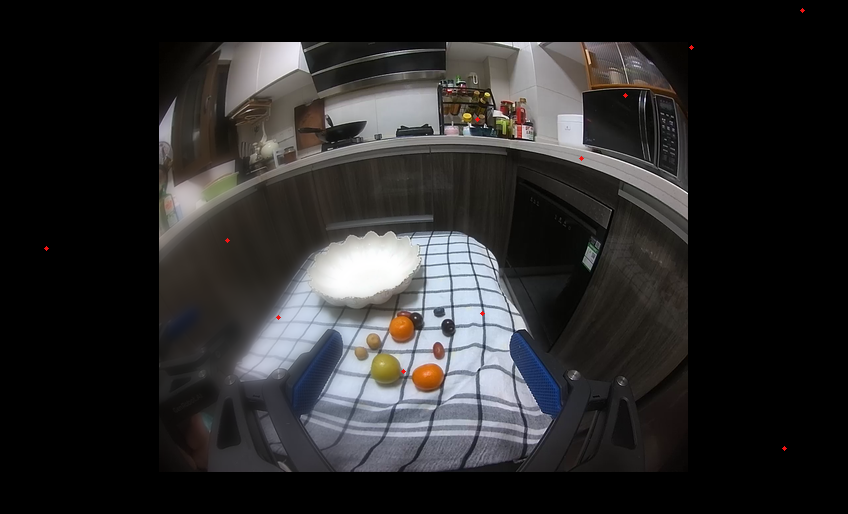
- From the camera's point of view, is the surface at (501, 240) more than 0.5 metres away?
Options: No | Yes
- Yes
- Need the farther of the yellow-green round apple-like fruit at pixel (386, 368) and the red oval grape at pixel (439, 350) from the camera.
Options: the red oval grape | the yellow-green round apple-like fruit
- the red oval grape
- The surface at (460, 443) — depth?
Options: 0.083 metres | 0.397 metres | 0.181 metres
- 0.181 metres
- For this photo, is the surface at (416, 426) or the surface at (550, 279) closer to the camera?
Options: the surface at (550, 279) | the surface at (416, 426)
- the surface at (416, 426)
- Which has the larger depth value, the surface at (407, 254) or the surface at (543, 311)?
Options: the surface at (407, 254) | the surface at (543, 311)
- the surface at (543, 311)
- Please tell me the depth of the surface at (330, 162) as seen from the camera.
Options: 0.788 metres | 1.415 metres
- 0.788 metres
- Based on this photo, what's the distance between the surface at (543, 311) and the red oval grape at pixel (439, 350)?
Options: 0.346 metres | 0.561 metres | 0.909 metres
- 0.561 metres
